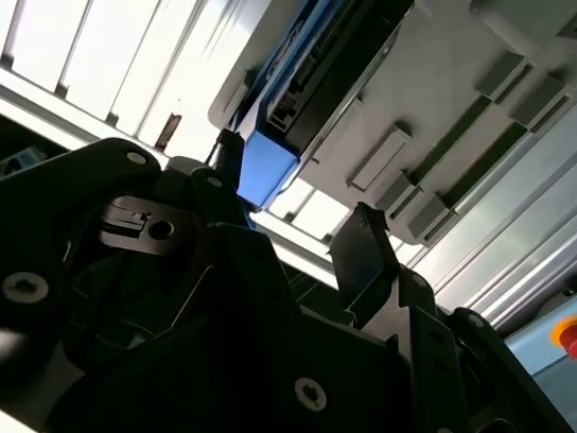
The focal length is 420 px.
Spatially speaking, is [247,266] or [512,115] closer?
[247,266]

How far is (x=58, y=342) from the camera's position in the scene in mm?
64

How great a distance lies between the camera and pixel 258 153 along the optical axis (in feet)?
0.518

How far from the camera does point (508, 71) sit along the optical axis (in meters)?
0.275

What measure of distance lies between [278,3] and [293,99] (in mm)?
152

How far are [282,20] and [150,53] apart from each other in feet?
0.309

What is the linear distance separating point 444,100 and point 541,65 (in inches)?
2.55

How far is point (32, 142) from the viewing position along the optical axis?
113.1 cm

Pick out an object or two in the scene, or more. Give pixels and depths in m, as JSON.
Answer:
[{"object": "disk", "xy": [342, 40], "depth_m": 0.142}]

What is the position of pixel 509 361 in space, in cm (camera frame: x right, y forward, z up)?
(5.4, 10.4, -3.6)

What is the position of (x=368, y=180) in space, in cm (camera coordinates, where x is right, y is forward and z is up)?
(6.1, 32.3, 2.7)

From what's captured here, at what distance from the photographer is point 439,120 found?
309 millimetres

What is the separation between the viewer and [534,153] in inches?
13.09

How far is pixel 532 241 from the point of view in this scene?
1.228 ft

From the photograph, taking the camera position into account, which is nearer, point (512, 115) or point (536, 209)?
point (512, 115)

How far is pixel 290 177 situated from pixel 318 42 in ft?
0.164

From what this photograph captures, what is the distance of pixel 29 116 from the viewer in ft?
0.992

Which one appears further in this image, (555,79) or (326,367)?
(555,79)
